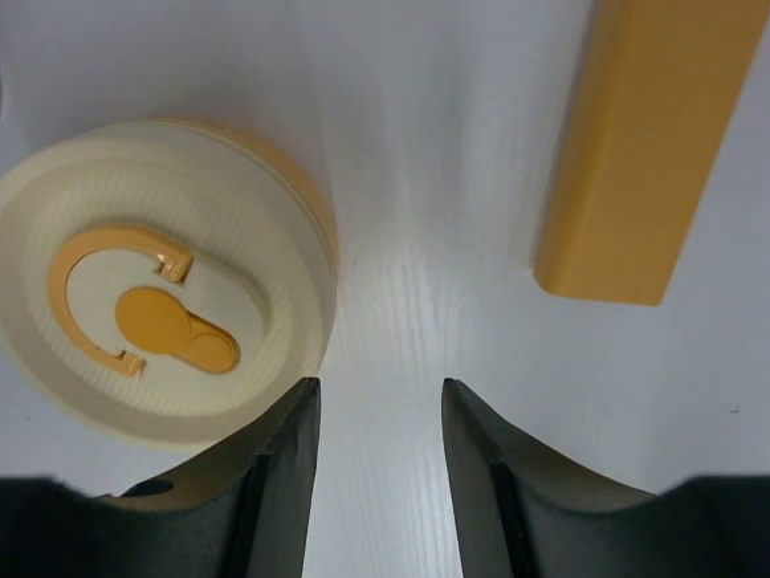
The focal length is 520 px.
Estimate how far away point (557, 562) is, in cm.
5.3
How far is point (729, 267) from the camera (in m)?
0.23
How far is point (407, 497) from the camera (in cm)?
29.5
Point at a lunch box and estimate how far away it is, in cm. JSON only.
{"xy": [155, 312], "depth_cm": 16.8}
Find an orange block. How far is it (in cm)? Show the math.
Position in the image: (652, 133)
Endpoints: (571, 113), (711, 165)
Span in pixels = sqrt((711 - 571)**2 + (165 - 113)**2) = 149 px
True span ~ 5.3 cm
Distance from the camera = focal length * true span / span in pixels = 520 * 5.3 / 149 = 18.5 cm
